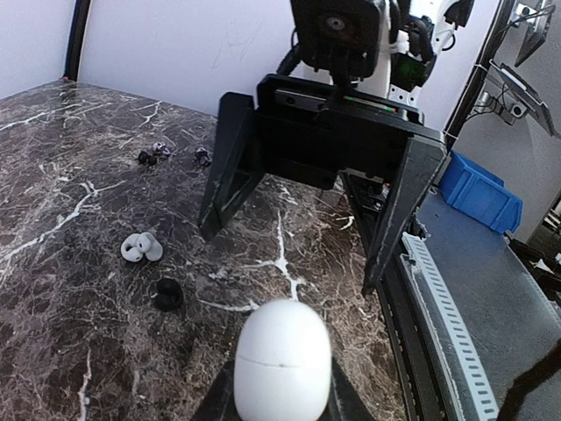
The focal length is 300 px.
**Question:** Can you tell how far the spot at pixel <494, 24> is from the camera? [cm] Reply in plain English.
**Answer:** Its depth is about 50.5 cm.

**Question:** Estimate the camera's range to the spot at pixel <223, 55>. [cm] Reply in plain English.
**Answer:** 62.8 cm from the camera.

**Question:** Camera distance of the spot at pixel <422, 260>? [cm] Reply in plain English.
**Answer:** Looks like 39.5 cm.

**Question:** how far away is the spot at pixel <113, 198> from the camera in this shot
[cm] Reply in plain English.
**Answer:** It's roughly 29.6 cm from the lens.

